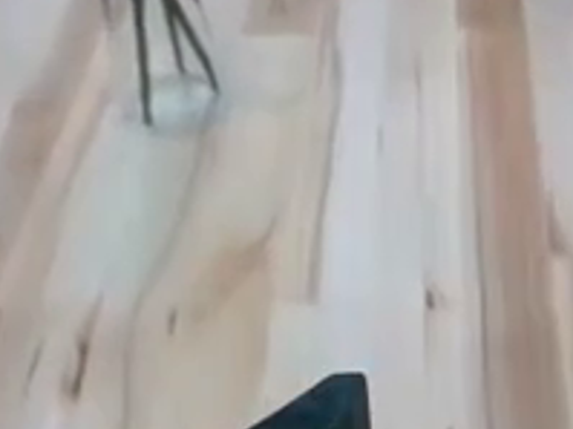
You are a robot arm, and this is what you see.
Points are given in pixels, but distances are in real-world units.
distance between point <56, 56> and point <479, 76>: 255 millimetres
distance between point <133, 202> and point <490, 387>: 212 millimetres
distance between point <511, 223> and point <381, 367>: 107 millimetres
